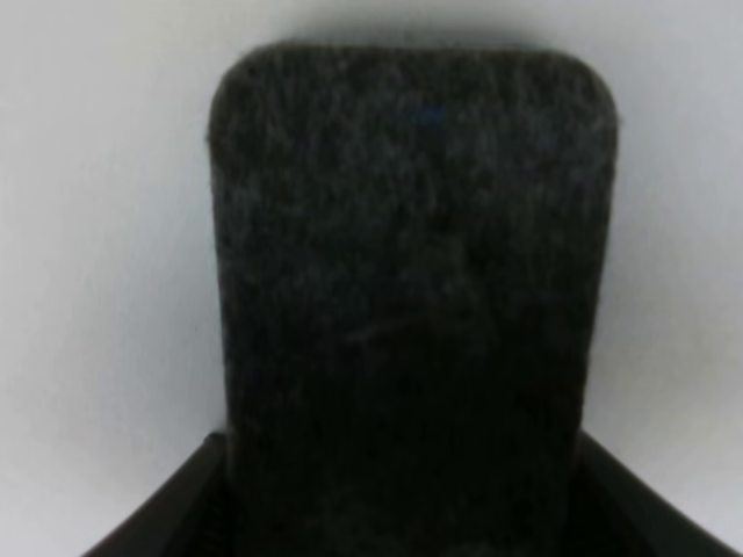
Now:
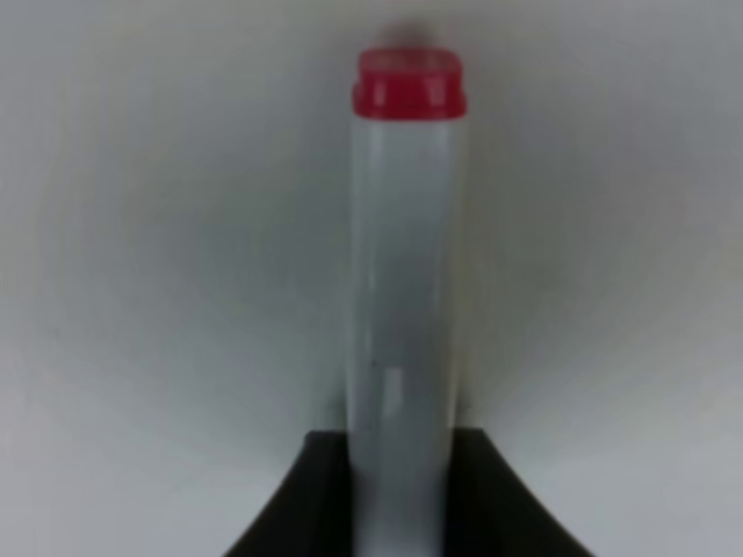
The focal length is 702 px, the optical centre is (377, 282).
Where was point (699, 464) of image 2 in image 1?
out of view
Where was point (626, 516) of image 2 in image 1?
out of view
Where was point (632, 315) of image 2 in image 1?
out of view
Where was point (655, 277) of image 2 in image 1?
out of view
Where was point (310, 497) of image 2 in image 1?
on the gripper
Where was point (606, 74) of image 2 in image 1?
out of view
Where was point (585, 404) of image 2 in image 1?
out of view
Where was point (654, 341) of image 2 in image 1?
out of view
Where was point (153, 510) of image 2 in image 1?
out of view
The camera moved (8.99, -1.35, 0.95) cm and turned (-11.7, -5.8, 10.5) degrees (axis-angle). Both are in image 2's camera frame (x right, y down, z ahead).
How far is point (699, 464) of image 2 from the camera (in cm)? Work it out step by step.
Match in image 1: out of view, so can't triangulate
Estimated depth ≈ 13.1 cm
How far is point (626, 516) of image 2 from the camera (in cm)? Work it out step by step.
Match in image 1: out of view, so can't triangulate
Estimated depth ≈ 13.7 cm
